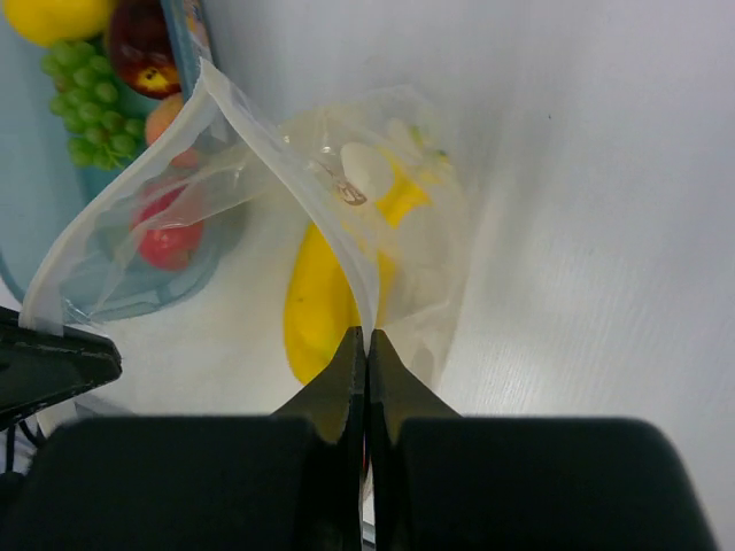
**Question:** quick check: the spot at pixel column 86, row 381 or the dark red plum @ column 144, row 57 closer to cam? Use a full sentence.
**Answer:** Between the spot at pixel column 86, row 381 and the dark red plum @ column 144, row 57, the one more in the foreground is the spot at pixel column 86, row 381.

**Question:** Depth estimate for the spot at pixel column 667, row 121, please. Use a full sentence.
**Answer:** The image puts the spot at pixel column 667, row 121 at a depth of 0.303 m.

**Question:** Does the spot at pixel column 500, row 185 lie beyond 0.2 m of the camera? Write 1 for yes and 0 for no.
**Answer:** 1

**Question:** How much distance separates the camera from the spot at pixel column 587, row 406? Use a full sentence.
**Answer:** The spot at pixel column 587, row 406 has a depth from the camera of 0.342 m.

